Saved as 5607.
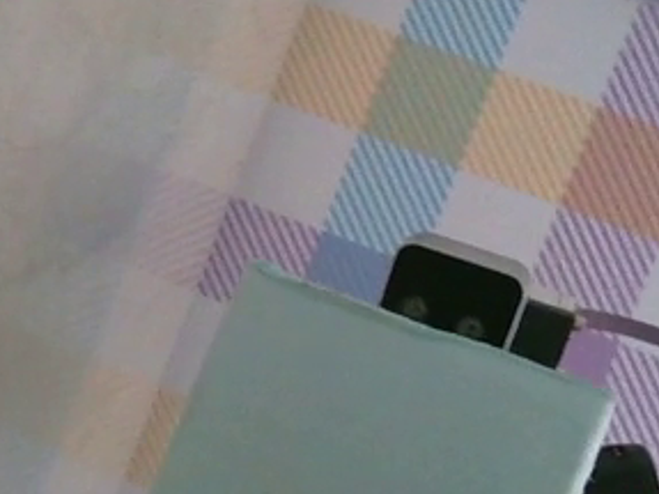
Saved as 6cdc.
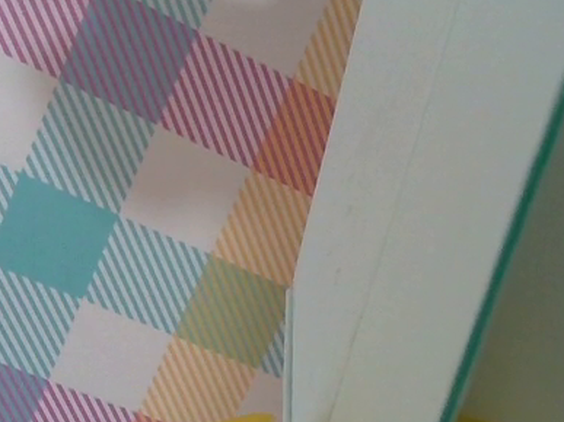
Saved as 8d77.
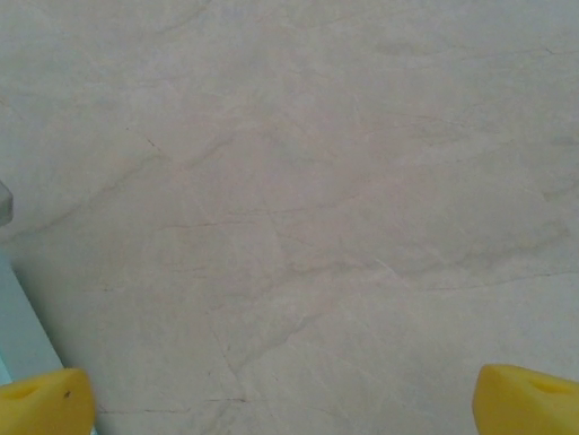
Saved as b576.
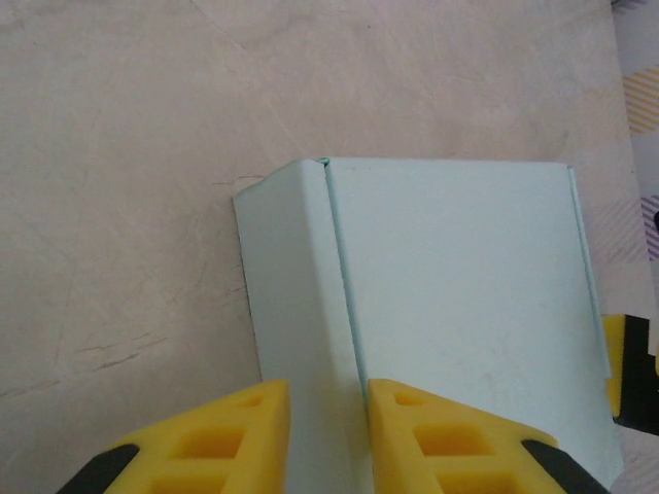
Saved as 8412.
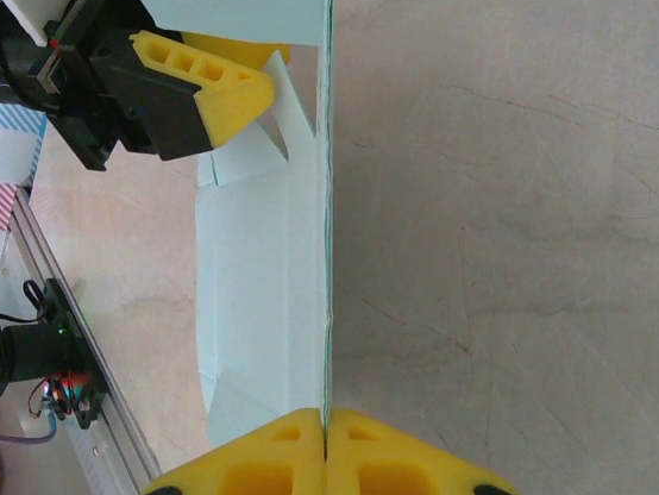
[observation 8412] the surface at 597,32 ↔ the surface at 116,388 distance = 48.3 cm
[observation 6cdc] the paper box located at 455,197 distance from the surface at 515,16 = 2.2 cm
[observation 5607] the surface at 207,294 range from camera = 77.9 cm
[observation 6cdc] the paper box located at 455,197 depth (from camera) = 6.9 cm
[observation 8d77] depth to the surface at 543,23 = 28.1 cm
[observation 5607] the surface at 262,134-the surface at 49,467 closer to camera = the surface at 49,467
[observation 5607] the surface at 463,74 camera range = 78.9 cm
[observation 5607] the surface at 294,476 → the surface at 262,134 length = 70.0 cm
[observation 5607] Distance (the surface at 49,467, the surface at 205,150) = 19.5 cm
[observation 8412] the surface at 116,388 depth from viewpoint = 46.5 cm
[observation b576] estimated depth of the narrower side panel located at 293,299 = 10.2 cm
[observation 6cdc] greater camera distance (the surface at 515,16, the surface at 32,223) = the surface at 32,223
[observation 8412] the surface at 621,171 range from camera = 18.5 cm
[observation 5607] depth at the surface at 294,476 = 9.5 cm
